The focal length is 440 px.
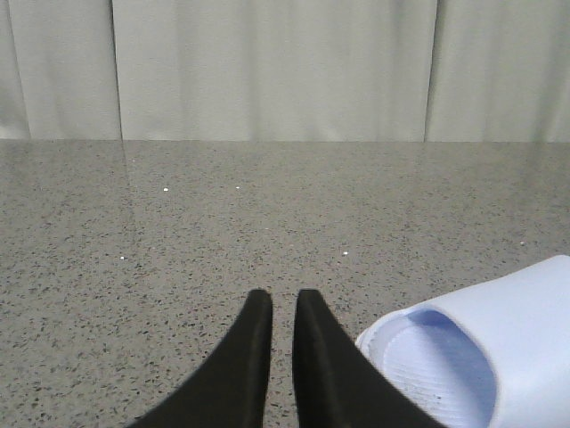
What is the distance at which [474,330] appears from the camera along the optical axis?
0.611 ft

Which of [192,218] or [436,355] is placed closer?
[436,355]

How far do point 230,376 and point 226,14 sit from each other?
554 mm

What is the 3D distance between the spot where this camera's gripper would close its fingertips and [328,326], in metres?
0.03

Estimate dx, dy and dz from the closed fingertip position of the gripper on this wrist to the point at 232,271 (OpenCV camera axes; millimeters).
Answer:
(-37, 20, 192)

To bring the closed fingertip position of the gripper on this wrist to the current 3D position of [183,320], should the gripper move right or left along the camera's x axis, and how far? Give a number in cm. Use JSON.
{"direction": "left", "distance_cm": 5.9}

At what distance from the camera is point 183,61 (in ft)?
1.87

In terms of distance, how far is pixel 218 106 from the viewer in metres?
0.60

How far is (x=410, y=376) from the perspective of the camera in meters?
0.20

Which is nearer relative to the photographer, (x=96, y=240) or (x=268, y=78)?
(x=96, y=240)

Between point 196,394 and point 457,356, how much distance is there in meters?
0.18

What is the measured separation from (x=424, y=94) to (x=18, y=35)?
20.88 inches

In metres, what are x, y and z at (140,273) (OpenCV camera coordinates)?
(-0.100, 0.053, 0.303)

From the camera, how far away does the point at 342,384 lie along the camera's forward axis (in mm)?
72

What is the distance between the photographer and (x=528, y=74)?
650mm

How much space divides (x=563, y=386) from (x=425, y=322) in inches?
2.84

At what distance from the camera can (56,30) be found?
1.766 ft

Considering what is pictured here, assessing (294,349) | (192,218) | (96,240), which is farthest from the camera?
(192,218)

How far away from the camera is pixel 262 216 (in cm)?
39.5

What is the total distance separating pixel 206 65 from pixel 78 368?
439 mm

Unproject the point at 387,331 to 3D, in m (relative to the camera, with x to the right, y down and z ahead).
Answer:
(0.051, 0.067, 0.219)

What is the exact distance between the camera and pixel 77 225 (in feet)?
1.21

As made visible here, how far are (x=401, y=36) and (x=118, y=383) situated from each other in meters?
0.55

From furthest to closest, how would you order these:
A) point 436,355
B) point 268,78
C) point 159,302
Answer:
point 268,78
point 159,302
point 436,355

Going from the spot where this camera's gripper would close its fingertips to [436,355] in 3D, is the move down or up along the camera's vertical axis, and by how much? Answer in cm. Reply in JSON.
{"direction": "down", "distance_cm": 4.4}

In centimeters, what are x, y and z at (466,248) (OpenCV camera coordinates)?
(14.4, 4.1, 35.1)

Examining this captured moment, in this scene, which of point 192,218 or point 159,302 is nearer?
point 159,302
